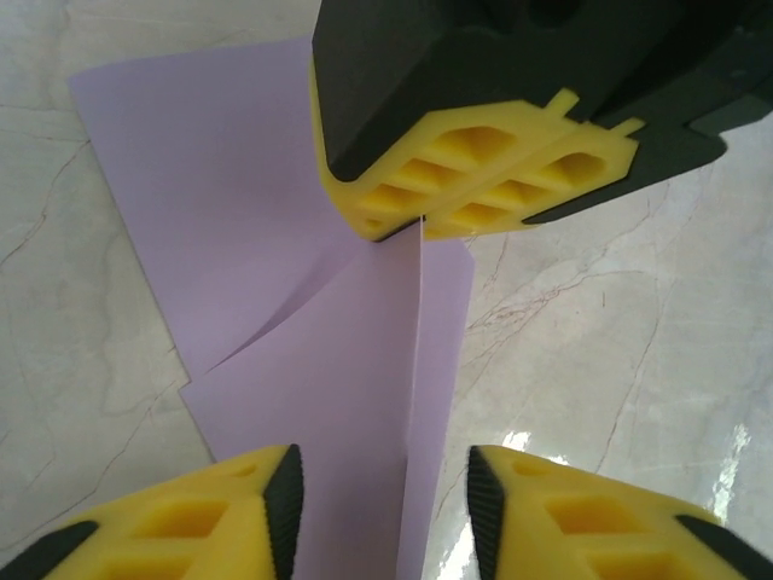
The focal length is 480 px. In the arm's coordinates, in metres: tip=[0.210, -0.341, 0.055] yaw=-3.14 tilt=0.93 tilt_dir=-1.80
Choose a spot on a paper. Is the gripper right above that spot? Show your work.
Paper: pixel (314, 351)
Where the gripper would land: (351, 479)
Error right in the picture: about -0.010 m
Error up in the picture: about 0.034 m
Picture right, in the arm's axes = (cos(yaw), sin(yaw)) = (cos(-3.14), sin(-3.14)) = (-1.000, -0.002)
Picture up, in the arm's axes = (-sin(yaw), cos(yaw)) = (0.002, -1.000)
Move = error right * picture right + error up * picture up = -0.010 * (-1.000, -0.002) + 0.034 * (0.002, -1.000) = (0.010, -0.034) m
Target = tip + move = (0.210, -0.341) + (0.010, -0.034) = (0.220, -0.375) m
Distance to move = sqrt(0.010^2 + (-0.034)^2) = 0.035 m
Lined up (within 0.02 m)? 0.035 >= 0.02, so no
